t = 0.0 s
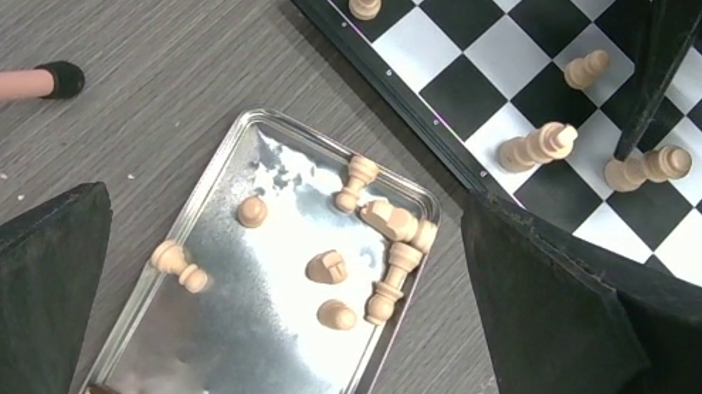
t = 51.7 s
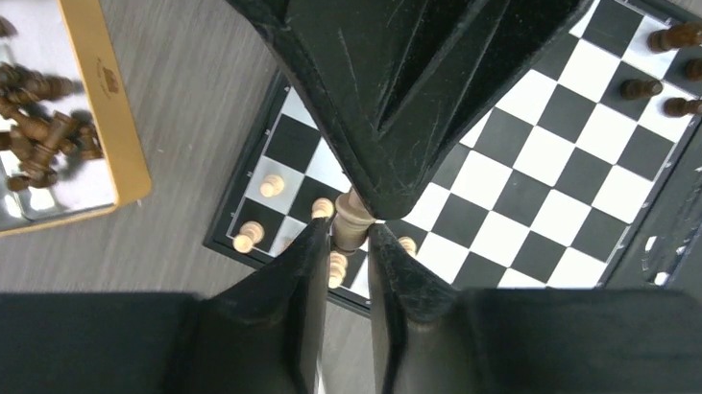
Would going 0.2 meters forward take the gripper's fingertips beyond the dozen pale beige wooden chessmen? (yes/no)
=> Yes
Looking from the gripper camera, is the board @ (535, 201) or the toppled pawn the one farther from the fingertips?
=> toppled pawn
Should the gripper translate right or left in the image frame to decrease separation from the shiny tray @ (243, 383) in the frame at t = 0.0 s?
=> left
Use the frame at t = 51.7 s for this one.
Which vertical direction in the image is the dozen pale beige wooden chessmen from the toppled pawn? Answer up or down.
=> down
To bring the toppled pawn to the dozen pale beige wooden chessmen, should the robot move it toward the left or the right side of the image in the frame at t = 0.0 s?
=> right
